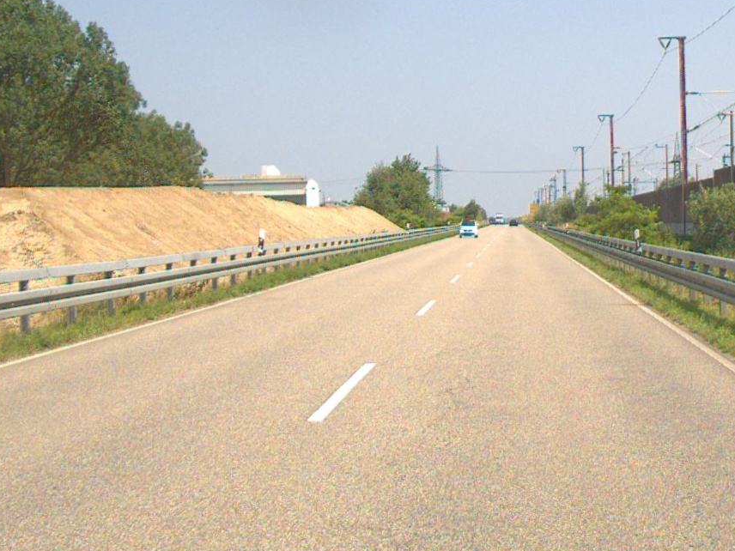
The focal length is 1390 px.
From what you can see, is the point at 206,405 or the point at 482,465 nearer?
the point at 482,465

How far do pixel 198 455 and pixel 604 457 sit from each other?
266 centimetres

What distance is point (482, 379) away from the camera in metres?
13.5

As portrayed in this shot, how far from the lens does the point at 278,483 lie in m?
8.19

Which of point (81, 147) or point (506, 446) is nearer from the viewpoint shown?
point (506, 446)

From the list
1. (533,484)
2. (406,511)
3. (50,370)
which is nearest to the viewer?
(406,511)

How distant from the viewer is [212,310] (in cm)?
2458

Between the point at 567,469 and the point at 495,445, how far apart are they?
2.98 ft

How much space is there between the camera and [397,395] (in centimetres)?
1223

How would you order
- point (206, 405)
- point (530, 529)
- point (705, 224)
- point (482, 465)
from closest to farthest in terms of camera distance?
point (530, 529) → point (482, 465) → point (206, 405) → point (705, 224)

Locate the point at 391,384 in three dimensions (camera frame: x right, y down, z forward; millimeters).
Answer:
(231, 962, 13003)

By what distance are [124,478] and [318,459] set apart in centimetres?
124

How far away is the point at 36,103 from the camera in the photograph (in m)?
60.8

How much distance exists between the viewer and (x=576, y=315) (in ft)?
73.1

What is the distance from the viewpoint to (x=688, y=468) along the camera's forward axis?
8.45 m

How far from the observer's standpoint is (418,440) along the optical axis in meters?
9.69

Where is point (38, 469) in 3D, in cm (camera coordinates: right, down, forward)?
(-200, 113, 889)

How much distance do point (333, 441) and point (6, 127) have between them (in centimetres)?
5350

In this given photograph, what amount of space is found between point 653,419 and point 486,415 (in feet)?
4.32

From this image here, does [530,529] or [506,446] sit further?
[506,446]

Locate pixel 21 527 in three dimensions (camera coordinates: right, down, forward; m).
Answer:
(-1.71, 1.20, 7.26)

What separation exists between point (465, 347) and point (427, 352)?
0.95m

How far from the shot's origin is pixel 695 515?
7.20m
